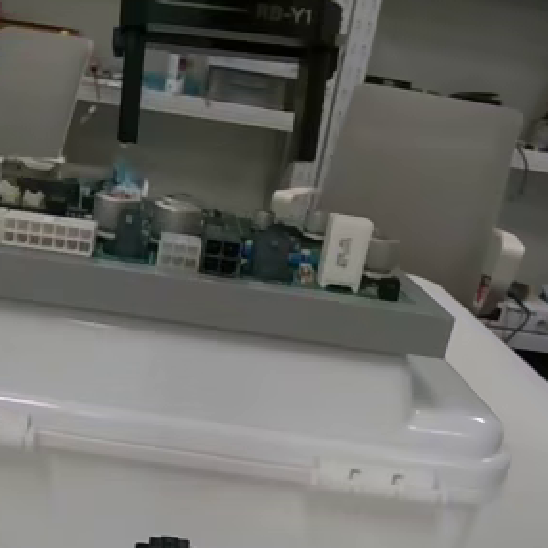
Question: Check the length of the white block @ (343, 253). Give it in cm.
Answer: That's around 2.4 centimeters.

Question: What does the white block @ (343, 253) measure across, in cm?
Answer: It measures about 1.5 centimeters.

